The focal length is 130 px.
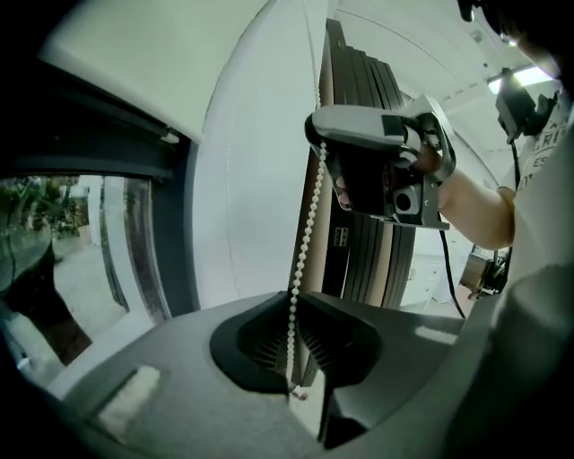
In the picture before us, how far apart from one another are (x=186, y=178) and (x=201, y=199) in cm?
5.7

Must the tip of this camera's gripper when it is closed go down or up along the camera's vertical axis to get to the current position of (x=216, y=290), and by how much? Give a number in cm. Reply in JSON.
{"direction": "down", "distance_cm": 11.9}

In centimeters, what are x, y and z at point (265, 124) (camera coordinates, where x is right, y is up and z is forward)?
(-4.9, 22.1, 24.5)

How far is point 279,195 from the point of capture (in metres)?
0.28

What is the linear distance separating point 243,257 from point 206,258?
10.0 centimetres

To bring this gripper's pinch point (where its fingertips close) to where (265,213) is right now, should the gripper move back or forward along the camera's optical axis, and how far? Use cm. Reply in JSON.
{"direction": "forward", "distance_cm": 17.5}

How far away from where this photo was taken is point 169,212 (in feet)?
0.86

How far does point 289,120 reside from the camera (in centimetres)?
24.4

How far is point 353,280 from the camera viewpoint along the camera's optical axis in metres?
0.49

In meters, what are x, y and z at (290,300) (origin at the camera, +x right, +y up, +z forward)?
(0.002, -0.057, 0.097)

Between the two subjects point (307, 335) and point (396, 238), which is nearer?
point (307, 335)

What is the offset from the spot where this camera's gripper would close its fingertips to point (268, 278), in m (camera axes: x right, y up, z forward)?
(-0.055, -0.070, 0.204)

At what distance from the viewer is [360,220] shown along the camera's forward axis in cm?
45.0

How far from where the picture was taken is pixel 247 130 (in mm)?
248

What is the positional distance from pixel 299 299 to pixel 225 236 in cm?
25.3

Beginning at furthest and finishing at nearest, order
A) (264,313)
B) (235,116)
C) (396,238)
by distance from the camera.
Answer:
(396,238)
(235,116)
(264,313)

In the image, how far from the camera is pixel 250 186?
27.3 cm

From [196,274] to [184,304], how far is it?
0.13 metres

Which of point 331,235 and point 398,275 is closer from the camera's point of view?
point 331,235

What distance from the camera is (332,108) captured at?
75mm

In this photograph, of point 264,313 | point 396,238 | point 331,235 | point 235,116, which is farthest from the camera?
point 396,238

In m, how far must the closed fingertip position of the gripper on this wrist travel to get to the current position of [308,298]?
0.02

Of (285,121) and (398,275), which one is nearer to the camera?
(285,121)

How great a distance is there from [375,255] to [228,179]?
1.846 ft

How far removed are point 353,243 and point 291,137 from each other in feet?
1.31

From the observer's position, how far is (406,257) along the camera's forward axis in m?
0.48

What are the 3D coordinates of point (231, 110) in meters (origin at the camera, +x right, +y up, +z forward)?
(-0.127, 0.265, 0.235)
